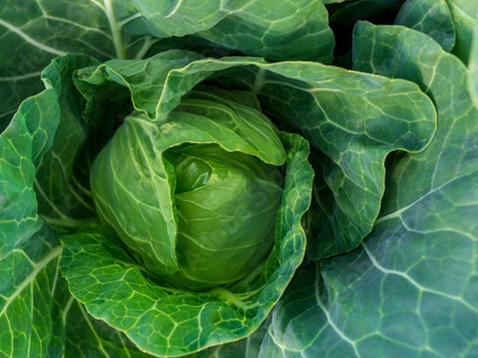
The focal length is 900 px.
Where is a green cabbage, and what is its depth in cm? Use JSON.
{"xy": [193, 190], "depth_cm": 68.2}
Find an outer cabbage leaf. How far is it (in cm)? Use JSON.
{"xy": [188, 309], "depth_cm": 69.4}
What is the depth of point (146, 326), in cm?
66.1
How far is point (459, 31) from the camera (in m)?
0.633
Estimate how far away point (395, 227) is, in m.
0.663
